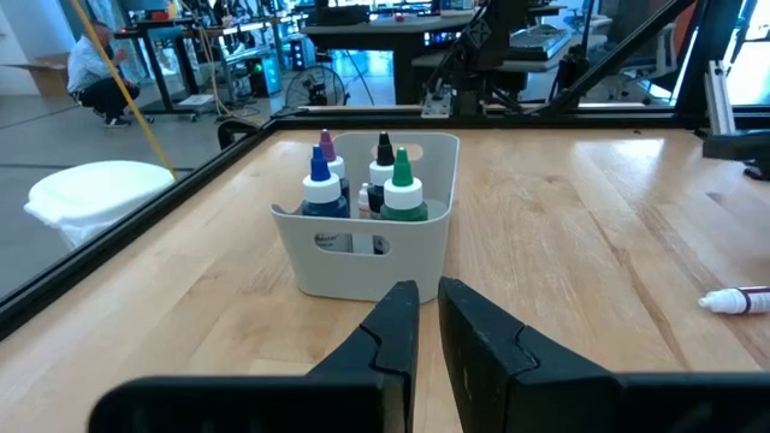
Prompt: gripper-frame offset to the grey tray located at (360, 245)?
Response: Left by 1.3 in, down by 2.8 in, forward by 7.5 in.

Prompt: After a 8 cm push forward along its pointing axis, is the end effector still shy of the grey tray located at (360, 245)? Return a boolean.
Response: True

